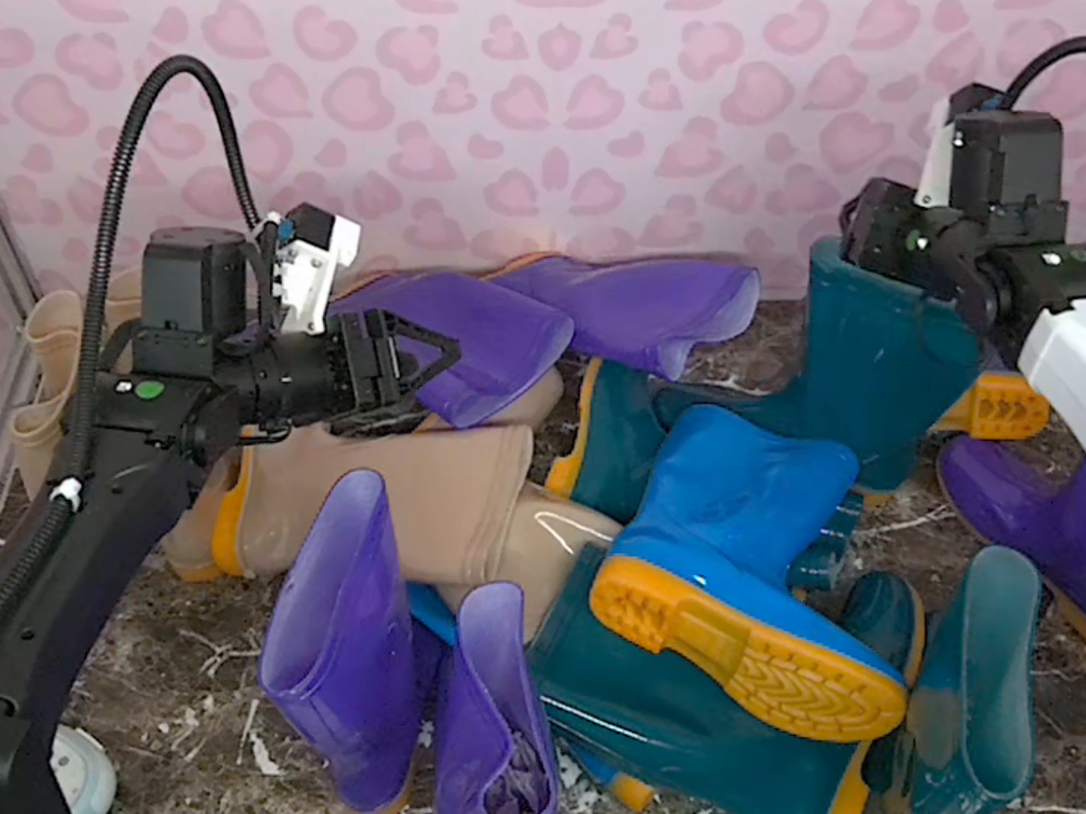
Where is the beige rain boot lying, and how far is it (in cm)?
(468, 508), 94.4 cm
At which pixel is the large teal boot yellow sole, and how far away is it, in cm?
(788, 780), 81.7 cm
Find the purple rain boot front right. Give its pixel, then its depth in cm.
(493, 710), 65.2 cm
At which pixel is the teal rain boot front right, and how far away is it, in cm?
(974, 683), 65.3 cm
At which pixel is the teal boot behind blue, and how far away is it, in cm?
(618, 421), 104.3 cm
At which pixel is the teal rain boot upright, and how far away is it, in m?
(890, 367), 1.027 m
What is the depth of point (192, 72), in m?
0.654
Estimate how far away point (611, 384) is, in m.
1.068
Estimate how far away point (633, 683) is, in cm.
84.8
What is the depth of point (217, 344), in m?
0.656
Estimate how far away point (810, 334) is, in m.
0.922
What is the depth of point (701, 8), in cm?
100.9
